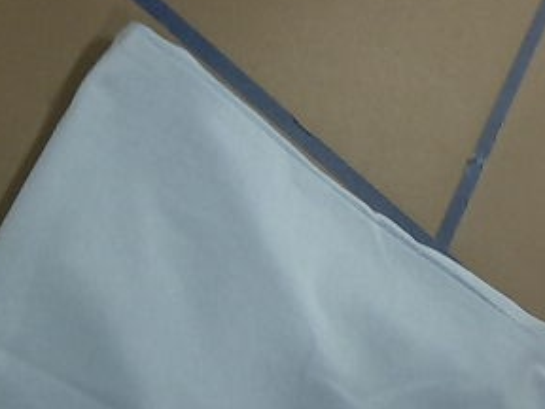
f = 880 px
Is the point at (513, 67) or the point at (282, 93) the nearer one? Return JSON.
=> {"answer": "point at (282, 93)"}
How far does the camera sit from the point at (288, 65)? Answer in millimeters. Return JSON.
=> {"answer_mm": 427}
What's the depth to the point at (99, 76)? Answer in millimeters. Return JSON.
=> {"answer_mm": 372}
